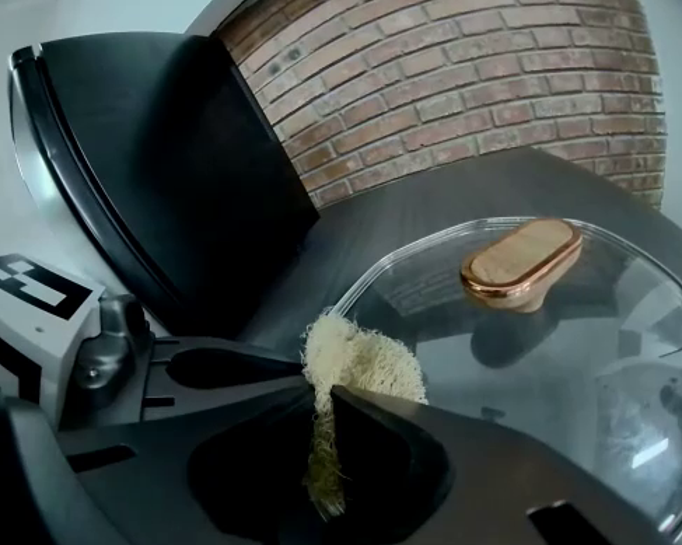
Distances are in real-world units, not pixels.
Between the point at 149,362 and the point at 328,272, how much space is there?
245 millimetres

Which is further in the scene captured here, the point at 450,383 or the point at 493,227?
the point at 493,227

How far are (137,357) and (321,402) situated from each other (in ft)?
0.322

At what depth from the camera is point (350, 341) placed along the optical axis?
11.5 cm

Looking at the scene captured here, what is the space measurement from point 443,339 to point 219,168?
34.6cm

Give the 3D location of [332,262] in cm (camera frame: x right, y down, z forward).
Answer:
(-1.3, -1.5, 32.6)

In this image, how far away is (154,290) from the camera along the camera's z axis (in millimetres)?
176

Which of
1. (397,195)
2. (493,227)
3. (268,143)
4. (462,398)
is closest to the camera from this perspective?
(462,398)

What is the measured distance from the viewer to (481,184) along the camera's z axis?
0.329m

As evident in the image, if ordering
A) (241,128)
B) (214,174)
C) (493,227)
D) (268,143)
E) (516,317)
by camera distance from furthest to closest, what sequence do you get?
(268,143) > (241,128) > (214,174) > (493,227) > (516,317)

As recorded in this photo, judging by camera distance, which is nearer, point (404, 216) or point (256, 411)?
point (256, 411)

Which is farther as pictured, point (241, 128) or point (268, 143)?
point (268, 143)

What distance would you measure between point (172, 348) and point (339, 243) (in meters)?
0.309

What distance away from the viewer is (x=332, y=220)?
1.657ft

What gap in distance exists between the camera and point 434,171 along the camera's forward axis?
500 millimetres

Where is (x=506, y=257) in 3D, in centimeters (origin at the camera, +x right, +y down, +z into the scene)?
(7.8, -0.8, 8.6)

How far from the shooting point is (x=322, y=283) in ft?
0.939

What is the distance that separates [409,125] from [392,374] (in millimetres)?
593

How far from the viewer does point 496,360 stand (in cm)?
11.2

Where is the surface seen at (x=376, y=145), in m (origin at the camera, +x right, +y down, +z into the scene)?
(0.099, -0.351, 0.531)

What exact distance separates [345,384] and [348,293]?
0.420 feet

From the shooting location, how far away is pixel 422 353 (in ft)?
0.468

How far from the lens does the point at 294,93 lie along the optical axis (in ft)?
1.595
